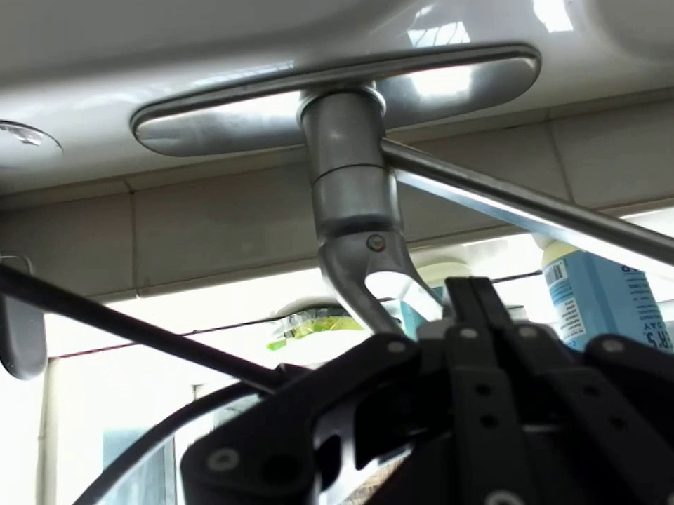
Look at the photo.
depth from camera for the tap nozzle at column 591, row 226 9.5 inches
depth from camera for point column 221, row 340 18.3 inches
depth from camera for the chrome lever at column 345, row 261 10.2 inches
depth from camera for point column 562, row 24 11.1 inches
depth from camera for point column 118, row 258 14.5 inches
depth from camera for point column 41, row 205 15.1 inches
